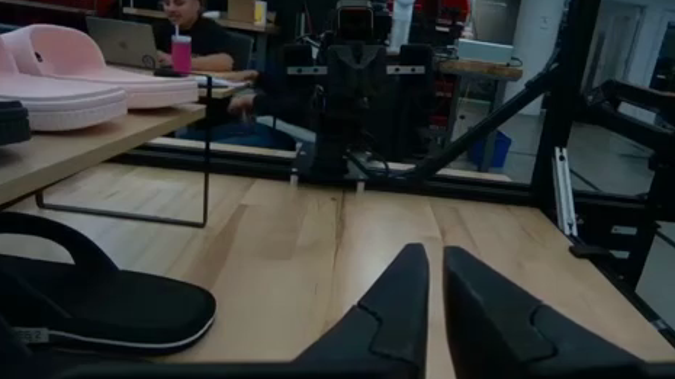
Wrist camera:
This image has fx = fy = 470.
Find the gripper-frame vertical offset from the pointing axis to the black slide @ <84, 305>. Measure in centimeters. 15.4 centimeters down
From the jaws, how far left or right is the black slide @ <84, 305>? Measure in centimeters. 25.1 centimeters to the left
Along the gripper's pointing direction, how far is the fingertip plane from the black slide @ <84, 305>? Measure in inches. 8.4 inches
